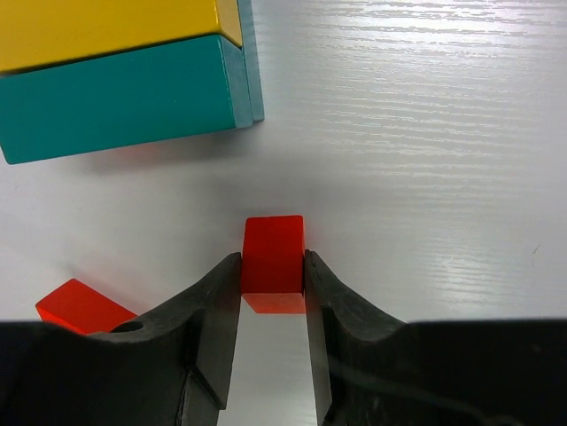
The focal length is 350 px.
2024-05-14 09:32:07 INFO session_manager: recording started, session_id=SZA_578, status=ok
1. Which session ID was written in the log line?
The session ID in the log line is SZA_578.
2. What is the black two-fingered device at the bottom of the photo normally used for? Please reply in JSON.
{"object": "gripper", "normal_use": "grasping, holding and moving objects"}
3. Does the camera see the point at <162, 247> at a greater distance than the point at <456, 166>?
yes
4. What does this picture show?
A black two-fingered gripper is closed around a small red block above a pale surface, with other colored blocks nearby.
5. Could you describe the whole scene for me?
The view looks down on a whitish surface with faint streaks across it, where black gripper fingers reach in from the bottom edge with a red block between them. Another red block is partly hidden behind the left side of the gripper. In the upper left corner, yellow and teal blocks sit together.
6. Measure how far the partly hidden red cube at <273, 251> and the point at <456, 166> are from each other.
about 0.082 metres
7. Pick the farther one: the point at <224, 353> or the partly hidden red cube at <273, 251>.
the partly hidden red cube at <273, 251>
